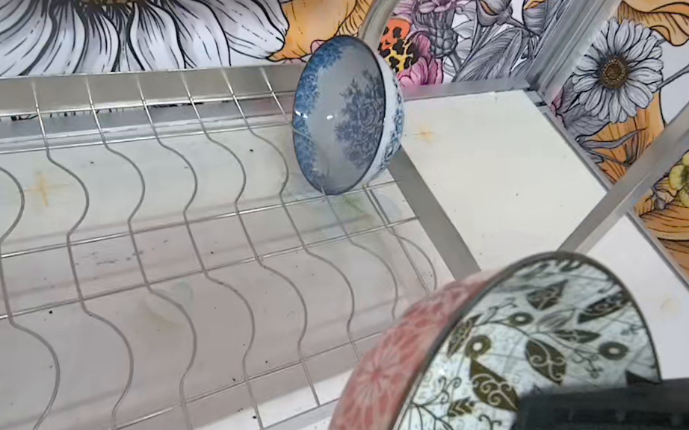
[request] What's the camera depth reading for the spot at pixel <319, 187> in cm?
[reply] The spot at pixel <319, 187> has a depth from the camera of 43.4 centimetres.
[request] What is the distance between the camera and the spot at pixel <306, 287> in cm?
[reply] The scene depth at the spot at pixel <306, 287> is 40.8 centimetres.
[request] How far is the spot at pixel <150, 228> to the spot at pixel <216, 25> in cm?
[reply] Taking depth into account, the spot at pixel <150, 228> and the spot at pixel <216, 25> are 20.2 centimetres apart.
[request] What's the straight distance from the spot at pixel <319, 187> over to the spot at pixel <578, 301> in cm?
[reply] Between the spot at pixel <319, 187> and the spot at pixel <578, 301>, the distance is 31.9 centimetres.
